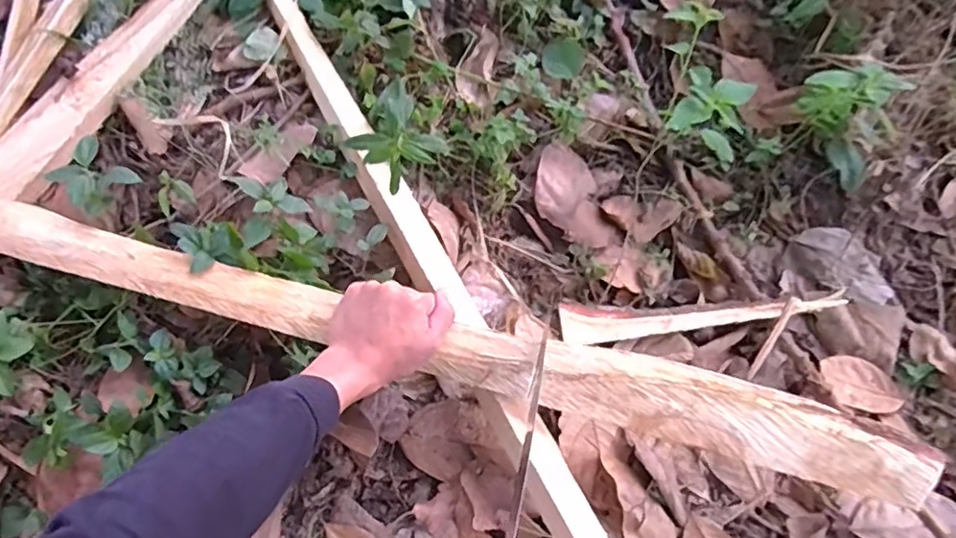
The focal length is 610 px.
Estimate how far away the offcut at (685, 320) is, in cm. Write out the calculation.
Opposite edges: (558, 315), (846, 304)
Real span ≈ 32.2 cm
Apparent span = √((846 − 558)² + (315 − 304)²) = 288 px
Distance from the camera = focal length × real span / apparent span = 610 × 32.2 / 288 = 68.2 cm
